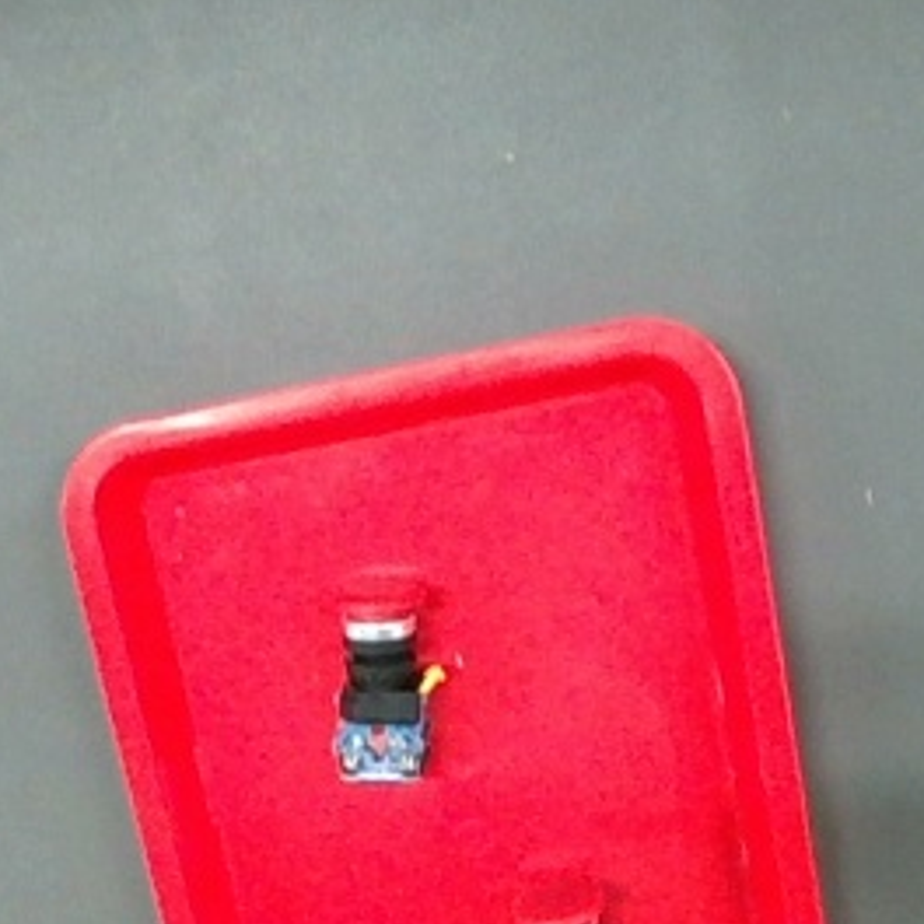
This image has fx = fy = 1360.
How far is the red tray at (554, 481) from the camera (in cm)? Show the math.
Actual size ≈ 26.4 cm
Edge pixels: (145, 839), (785, 706)
Apparent size = √((785 − 145)² + (839 − 706)²) = 654 px
Distance = focal length × actual size ÷ apparent size = 1360 × 26.4 ÷ 654 = 54.9 cm
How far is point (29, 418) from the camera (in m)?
0.556
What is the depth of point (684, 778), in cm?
55.0
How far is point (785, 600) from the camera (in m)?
0.532
